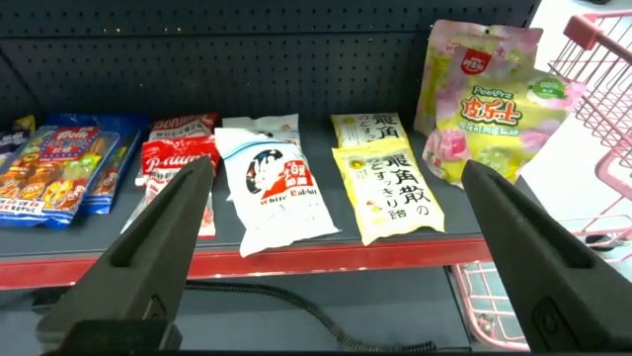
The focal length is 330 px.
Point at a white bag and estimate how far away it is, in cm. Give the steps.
Pixel: (279, 204)
Opposite edges: (231, 192), (309, 171)
Size in the image = sqrt((309 - 231)^2 + (192 - 171)^2) = 81 px
Actual size: about 9.9 cm
Depth = focal length * actual size / size in the image = 330 * 9.9 / 81 = 40.3 cm
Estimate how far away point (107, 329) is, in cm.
6.3
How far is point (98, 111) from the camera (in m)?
0.524
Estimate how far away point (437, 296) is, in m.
0.664
